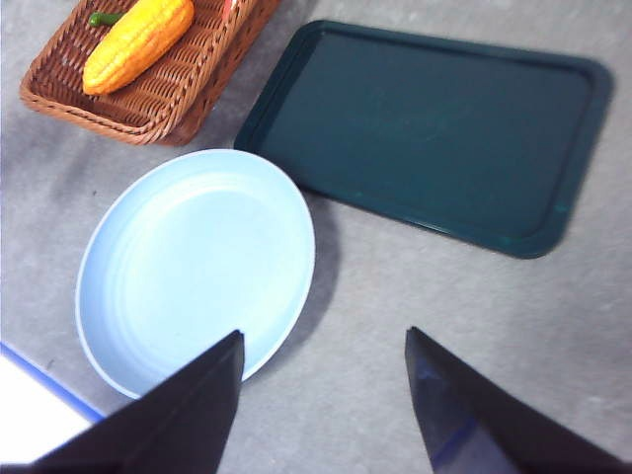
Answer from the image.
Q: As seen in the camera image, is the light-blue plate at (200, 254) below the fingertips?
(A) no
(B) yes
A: A
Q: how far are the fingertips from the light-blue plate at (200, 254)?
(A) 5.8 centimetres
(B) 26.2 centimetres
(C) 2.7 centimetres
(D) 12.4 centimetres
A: B
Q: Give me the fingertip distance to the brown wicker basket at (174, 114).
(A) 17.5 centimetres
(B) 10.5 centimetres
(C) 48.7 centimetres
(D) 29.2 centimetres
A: D
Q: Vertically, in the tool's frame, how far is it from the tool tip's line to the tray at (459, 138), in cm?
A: Up 1.9 centimetres.
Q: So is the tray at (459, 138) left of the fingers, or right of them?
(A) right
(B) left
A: A
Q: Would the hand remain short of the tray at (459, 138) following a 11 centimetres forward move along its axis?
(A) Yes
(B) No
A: A
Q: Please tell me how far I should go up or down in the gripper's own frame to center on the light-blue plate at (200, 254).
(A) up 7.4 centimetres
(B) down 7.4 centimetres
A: B
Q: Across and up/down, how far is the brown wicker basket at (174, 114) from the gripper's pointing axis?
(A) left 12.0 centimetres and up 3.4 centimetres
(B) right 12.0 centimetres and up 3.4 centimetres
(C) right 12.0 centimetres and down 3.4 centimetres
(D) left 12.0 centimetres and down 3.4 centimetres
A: A
